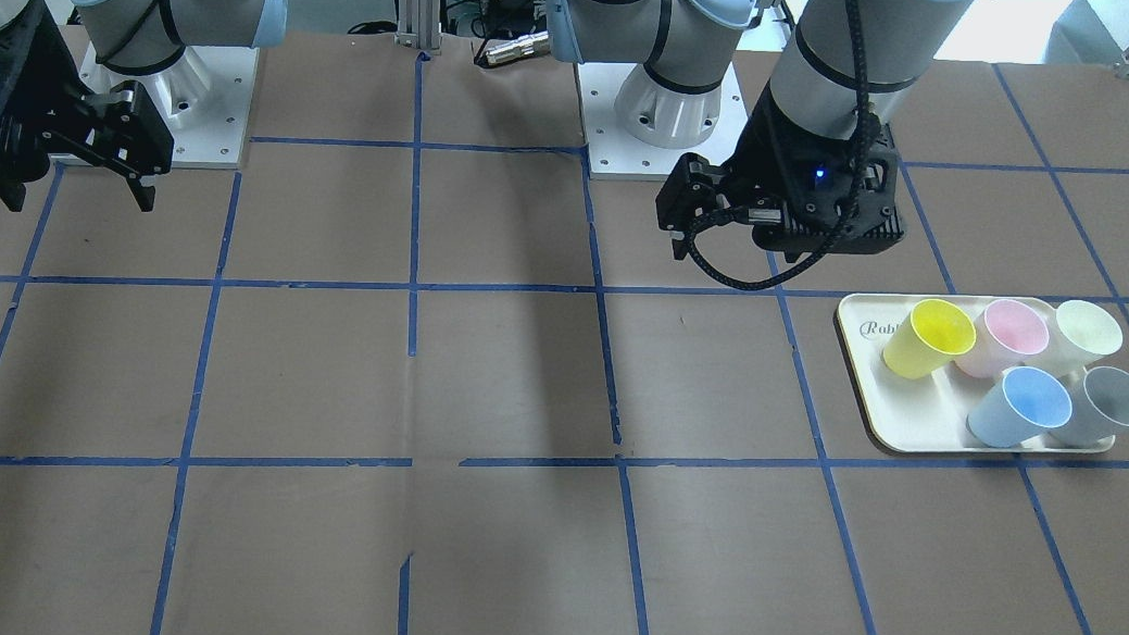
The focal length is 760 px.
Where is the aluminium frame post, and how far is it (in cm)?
(418, 10), 113.7 cm
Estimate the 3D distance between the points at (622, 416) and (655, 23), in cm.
48.9
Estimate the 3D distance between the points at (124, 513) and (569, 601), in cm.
48.0
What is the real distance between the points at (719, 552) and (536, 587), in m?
0.206
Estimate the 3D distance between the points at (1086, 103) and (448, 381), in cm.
113.3
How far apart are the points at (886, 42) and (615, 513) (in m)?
0.560
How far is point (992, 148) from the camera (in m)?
1.146
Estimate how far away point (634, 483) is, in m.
0.854
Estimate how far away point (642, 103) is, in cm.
106.8
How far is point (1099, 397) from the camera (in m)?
0.879
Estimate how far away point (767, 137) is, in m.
0.478
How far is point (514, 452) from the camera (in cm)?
86.3
